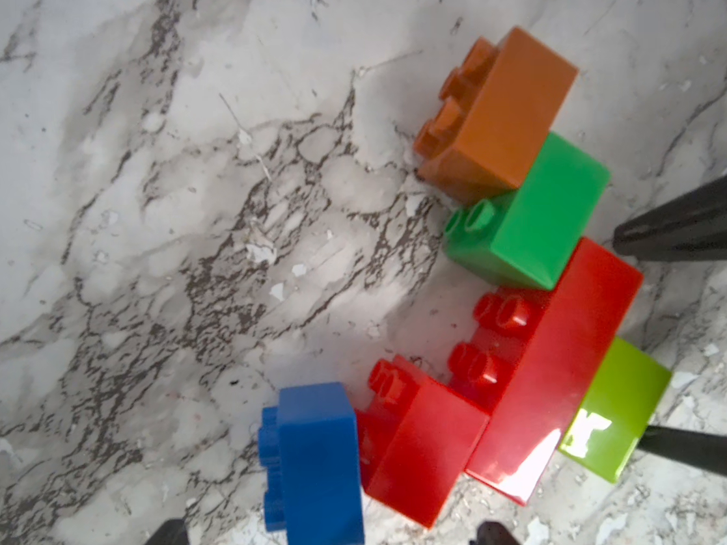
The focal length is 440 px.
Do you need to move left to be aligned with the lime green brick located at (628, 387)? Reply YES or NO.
NO.

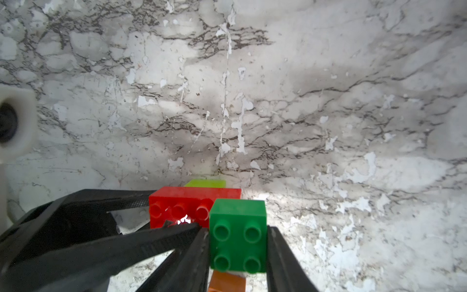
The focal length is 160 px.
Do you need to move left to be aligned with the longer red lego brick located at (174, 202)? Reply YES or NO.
YES.

